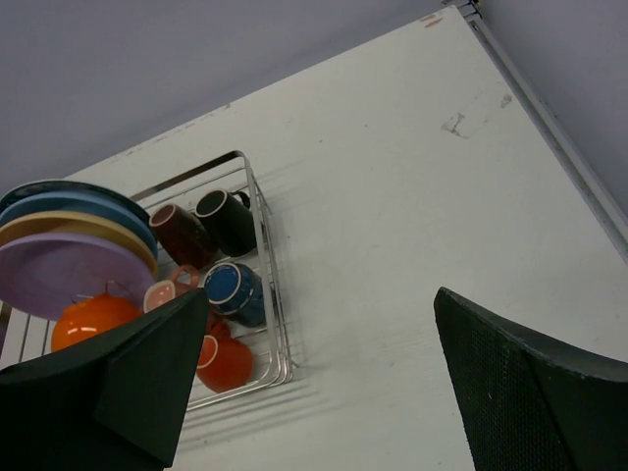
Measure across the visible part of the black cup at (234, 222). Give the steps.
Real span ≈ 9.2 cm
Edges: (212, 191), (252, 248)
Span in pixels = √((252 − 212)² + (248 − 191)²) = 70 px
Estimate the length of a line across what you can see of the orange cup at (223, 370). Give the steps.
Real span ≈ 5.9 cm
Edges: (219, 391), (231, 339)
Span in pixels = √((231 − 219)² + (391 − 339)²) = 53 px
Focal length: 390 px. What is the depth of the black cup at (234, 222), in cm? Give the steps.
Depth = focal length × real span ÷ span in pixels = 390 × 9.2 ÷ 70 = 51.3 cm
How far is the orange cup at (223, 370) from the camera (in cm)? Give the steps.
Depth = focal length × real span ÷ span in pixels = 390 × 5.9 ÷ 53 = 43.4 cm
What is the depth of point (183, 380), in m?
0.125
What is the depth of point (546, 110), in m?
0.534
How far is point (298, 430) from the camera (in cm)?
43.7
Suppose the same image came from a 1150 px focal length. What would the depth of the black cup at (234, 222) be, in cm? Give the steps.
Depth = focal length × real span ÷ span in pixels = 1150 × 9.2 ÷ 70 = 151.1 cm
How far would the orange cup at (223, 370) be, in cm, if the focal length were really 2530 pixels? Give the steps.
Depth = focal length × real span ÷ span in pixels = 2530 × 5.9 ÷ 53 = 281.6 cm
